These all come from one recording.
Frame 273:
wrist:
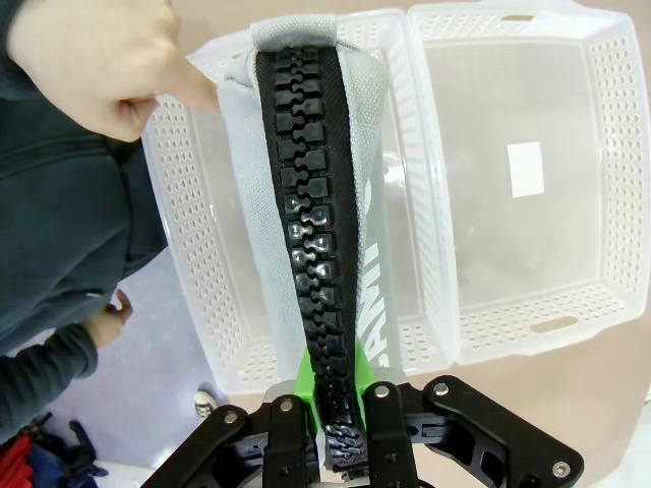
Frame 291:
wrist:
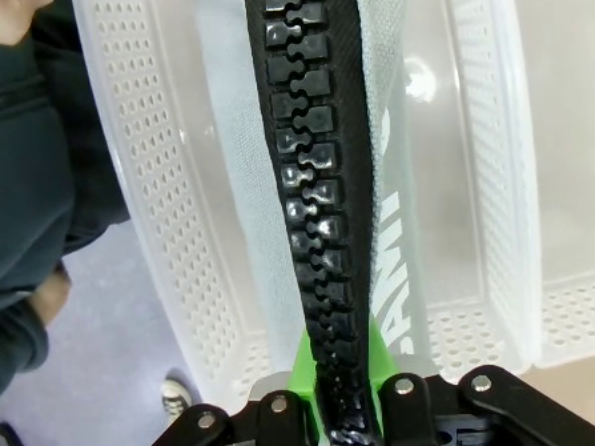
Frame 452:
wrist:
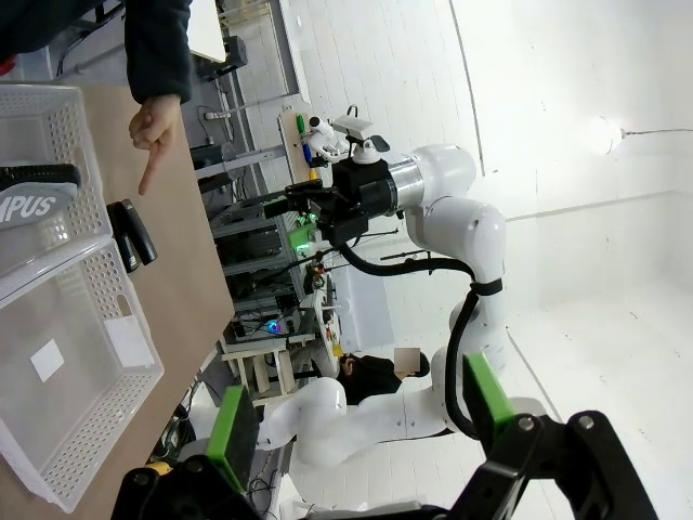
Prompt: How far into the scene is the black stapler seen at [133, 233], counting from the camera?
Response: 22.4 inches.

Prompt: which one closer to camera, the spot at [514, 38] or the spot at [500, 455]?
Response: The spot at [500, 455].

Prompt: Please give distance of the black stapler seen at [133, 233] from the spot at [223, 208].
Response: 107.6 inches.

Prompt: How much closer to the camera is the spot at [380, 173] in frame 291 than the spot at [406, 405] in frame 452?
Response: 28.8 inches.

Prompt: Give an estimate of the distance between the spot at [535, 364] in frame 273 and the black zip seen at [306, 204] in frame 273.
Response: 15.6 inches.

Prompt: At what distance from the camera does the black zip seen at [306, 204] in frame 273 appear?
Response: 4.0 inches.

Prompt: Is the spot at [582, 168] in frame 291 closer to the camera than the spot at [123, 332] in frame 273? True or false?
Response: True.

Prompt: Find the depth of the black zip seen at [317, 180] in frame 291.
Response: 4.1 inches.

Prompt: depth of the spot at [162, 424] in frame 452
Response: 23.2 inches.

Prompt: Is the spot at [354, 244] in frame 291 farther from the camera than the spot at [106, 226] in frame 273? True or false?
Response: False.

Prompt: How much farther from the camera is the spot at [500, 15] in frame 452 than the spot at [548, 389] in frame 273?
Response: 103.5 inches.

